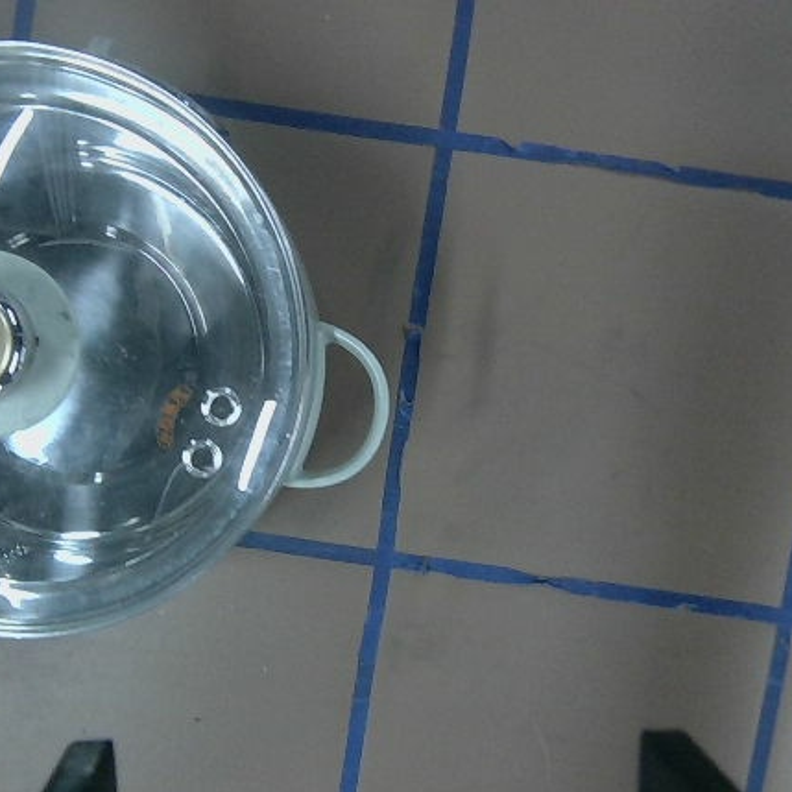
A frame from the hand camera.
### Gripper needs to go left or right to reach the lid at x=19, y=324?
left

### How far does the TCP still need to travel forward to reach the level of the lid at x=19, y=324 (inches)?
5.7 inches

